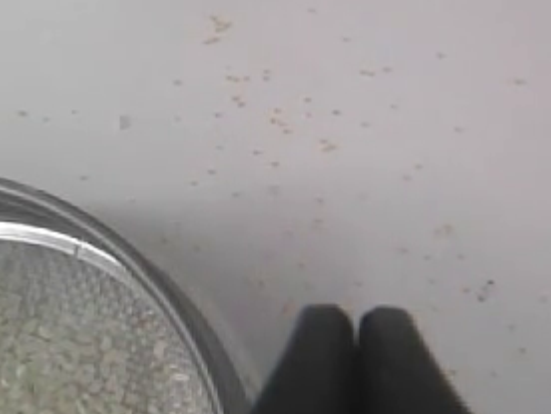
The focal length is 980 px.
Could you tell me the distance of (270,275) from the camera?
32.5 centimetres

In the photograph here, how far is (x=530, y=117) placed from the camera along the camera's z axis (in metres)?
0.319

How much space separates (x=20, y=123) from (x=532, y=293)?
0.613ft

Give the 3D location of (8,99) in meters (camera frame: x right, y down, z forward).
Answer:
(-0.095, -0.039, 0.360)

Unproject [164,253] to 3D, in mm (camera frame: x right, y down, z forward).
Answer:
(-37, 15, 335)

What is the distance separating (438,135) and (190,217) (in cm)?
8.8

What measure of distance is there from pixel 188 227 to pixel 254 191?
25mm

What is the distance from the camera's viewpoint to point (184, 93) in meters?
0.347

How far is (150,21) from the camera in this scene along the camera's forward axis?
1.167 ft

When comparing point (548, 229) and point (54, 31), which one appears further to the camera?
point (54, 31)

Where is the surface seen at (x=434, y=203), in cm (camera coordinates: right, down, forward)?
(5.2, -0.1, 31.9)

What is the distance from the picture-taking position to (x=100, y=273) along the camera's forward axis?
319mm

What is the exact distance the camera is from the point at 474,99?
325mm

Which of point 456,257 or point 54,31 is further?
point 54,31

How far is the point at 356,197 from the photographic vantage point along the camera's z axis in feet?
1.067

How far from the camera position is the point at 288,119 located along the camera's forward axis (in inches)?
13.25

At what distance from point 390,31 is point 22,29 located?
135 millimetres

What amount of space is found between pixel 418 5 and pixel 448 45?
1.8 cm

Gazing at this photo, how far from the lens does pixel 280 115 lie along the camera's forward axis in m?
0.338

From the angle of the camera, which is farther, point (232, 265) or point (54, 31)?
point (54, 31)
